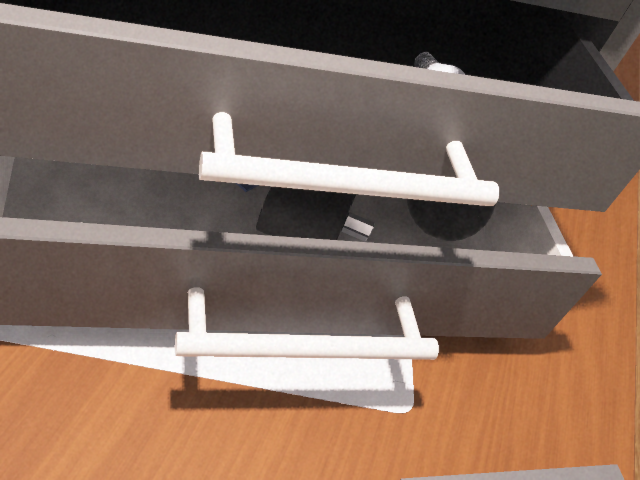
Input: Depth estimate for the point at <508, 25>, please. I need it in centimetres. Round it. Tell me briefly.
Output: The depth is 46 cm.
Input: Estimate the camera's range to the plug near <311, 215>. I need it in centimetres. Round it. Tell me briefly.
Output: Approximately 39 cm.
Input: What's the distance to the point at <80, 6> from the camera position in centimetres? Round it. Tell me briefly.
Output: Around 37 cm.
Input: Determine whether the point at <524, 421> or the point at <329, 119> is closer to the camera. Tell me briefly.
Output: That would be the point at <329, 119>.
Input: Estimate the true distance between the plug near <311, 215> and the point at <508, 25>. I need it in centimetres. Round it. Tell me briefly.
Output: Estimated: 20 cm.
